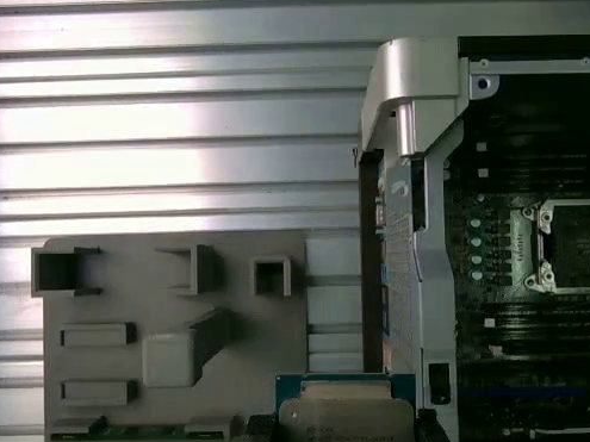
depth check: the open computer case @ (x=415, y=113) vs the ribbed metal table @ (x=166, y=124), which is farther the ribbed metal table
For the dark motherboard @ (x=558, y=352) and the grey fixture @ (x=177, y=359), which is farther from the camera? the dark motherboard
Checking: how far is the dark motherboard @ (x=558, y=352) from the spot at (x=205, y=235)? around 30.0 cm
